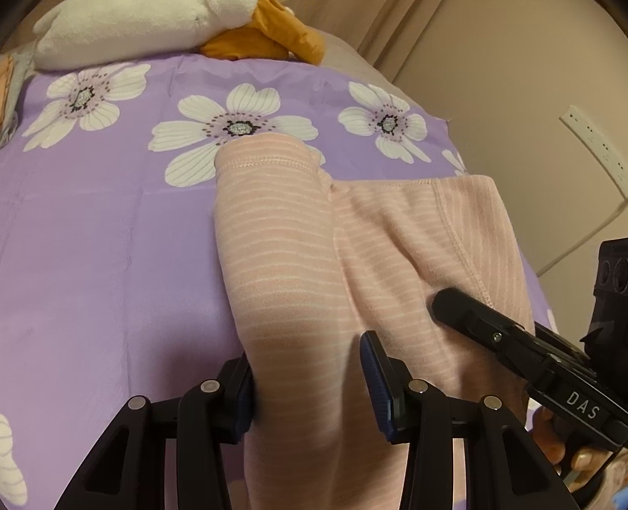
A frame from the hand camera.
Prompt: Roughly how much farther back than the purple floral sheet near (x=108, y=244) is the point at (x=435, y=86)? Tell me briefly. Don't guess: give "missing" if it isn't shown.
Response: Something like 82 centimeters.

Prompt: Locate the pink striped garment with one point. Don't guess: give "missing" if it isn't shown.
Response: (x=301, y=244)

